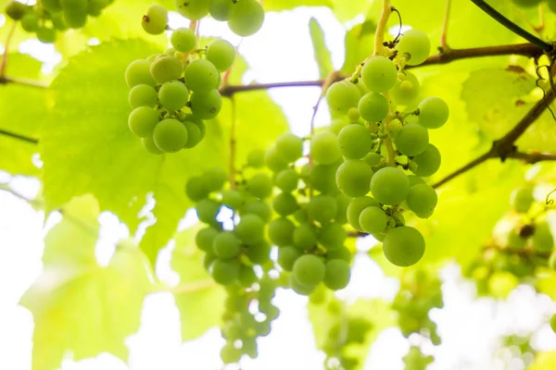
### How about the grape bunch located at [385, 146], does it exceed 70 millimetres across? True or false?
False

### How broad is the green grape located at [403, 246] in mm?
It measures about 16 millimetres.

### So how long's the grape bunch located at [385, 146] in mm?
It's about 90 millimetres long.

